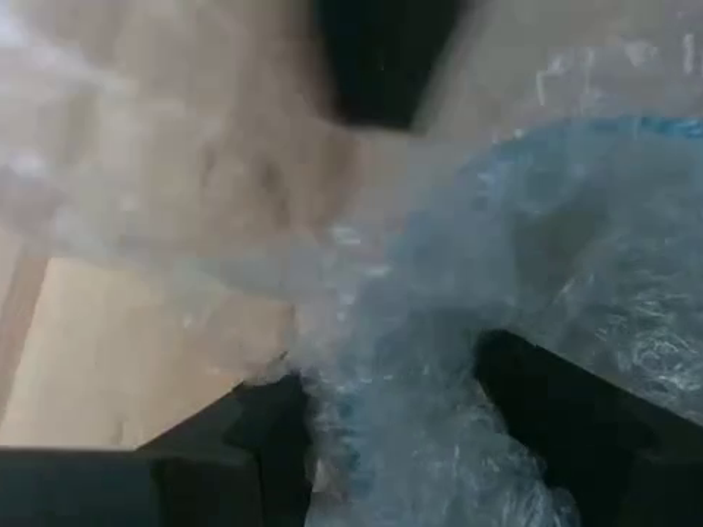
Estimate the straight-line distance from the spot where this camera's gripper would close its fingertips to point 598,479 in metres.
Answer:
0.051

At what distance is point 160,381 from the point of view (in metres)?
0.162

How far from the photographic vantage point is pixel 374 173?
0.587ft

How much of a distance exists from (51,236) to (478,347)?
0.151m

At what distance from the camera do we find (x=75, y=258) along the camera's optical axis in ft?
0.554

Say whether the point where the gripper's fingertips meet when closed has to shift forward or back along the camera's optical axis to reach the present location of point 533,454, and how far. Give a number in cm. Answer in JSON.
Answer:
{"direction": "back", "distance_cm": 2.6}

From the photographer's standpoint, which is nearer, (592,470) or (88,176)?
(592,470)

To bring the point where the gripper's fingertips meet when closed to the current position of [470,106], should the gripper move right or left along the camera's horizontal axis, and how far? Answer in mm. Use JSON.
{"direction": "right", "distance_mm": 33}

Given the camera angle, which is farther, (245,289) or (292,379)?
(245,289)

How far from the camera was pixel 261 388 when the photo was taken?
0.245 ft

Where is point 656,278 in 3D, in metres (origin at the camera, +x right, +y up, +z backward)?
(0.076, -0.004, -0.116)

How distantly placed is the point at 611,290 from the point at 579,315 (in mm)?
10

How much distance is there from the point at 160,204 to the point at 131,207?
1.1 centimetres

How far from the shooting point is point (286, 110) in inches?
7.14

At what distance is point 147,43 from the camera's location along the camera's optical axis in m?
0.183

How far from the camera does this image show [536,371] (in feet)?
0.269

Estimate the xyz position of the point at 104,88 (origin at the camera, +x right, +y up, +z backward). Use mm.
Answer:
(-93, 66, -179)

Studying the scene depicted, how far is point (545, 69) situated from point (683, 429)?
0.159m

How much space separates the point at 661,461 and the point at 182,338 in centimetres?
14.7

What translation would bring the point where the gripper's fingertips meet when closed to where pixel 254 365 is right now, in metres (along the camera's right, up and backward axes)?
(-0.046, -0.016, -0.055)

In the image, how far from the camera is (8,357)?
16.0 cm

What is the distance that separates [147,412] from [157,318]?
0.032 meters

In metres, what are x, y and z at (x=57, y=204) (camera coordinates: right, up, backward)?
(-0.106, 0.021, -0.173)

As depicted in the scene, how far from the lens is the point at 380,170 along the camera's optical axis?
0.588 feet

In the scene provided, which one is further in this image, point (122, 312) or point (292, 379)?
point (122, 312)
